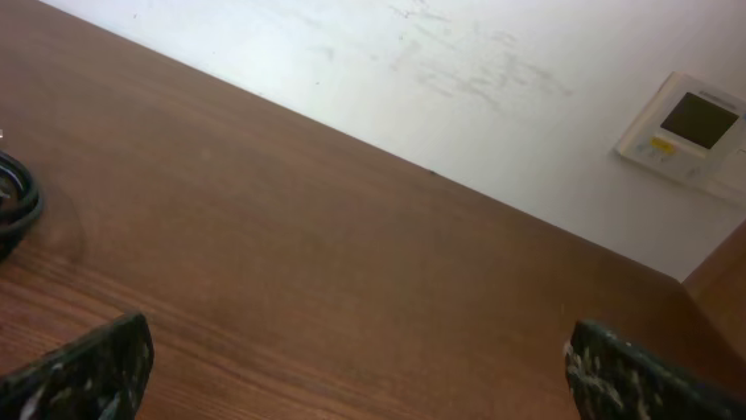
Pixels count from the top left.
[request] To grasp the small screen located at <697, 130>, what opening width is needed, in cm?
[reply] ~5.6 cm
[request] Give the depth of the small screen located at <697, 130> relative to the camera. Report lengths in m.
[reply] ~0.570 m
